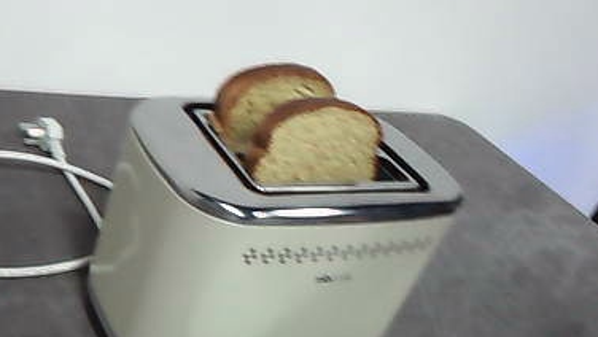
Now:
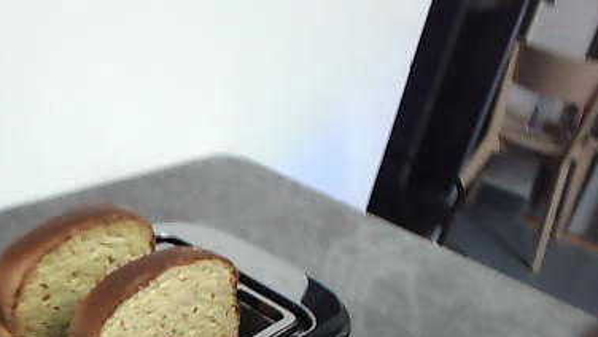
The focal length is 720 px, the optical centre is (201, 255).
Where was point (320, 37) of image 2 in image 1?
[582, 31]
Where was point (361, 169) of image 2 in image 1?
[594, 178]
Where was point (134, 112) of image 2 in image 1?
[374, 54]
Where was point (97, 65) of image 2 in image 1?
[354, 5]
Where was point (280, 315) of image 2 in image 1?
[407, 180]
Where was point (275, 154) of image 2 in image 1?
[501, 134]
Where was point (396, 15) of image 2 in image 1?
out of view
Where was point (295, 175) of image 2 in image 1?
[516, 161]
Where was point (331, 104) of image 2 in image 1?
[577, 101]
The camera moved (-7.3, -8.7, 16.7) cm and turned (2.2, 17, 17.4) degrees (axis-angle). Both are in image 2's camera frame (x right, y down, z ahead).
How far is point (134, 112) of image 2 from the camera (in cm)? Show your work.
Match in image 1: (374, 54)
Lens distortion: small
With the camera's turn undone = (374, 54) rotated by (-2.2, -17, -17.4) degrees = (98, 76)
Disparity in x = 98 - 134 = -36 px
Pixels from centre = 98 - 201 = -103 px
Depth = (focal length · move right - pixels from centre · move ahead) / disparity = (720 · (-7.3) - (-103) · 16.7) / (-36) = (-5256 - (-1720.1)) / (-36) = -3535.9 / (-36) = 98.2 cm
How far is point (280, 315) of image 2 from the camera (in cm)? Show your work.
Match in image 1: (407, 180)
Lens distortion: small
With the camera's turn undone = (407, 180) rotated by (-2.2, -17, -17.4) degrees = (165, 185)
Disparity in y = 185 - 315 = -130 px
Pixels from centre = 185 - 255 = -70 px
Depth = (focal length · move down - pixels from centre · move ahead) / disparity = (720 · (-8.7) - (-70) · 16.7) / (-130) = (-6264 - (-1169)) / (-130) = -5095 / (-130) = 39.2 cm
